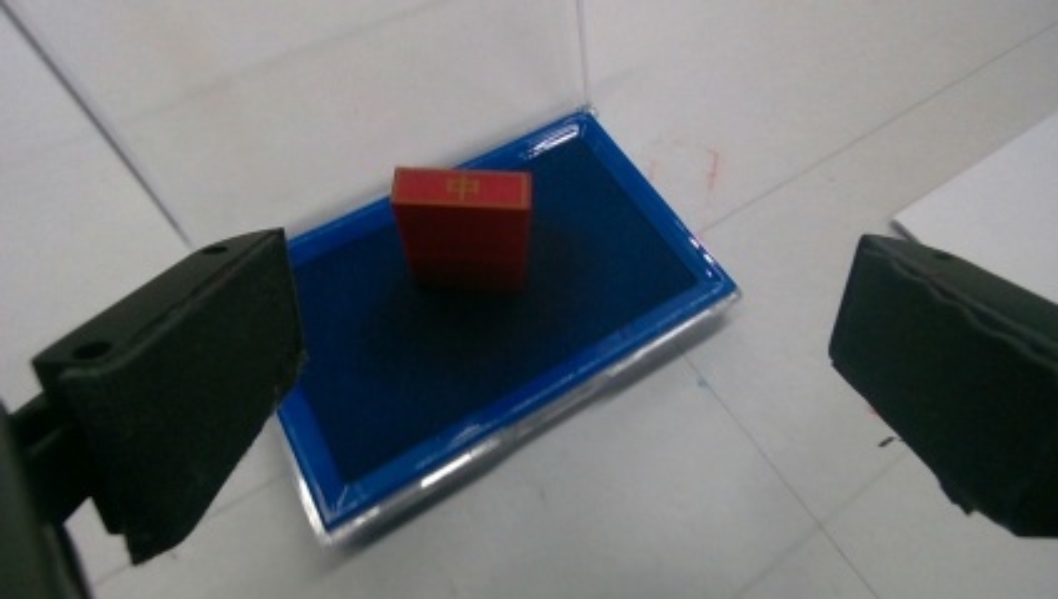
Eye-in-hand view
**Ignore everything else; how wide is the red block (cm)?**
About 3 centimeters

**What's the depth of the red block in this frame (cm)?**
About 13 centimeters

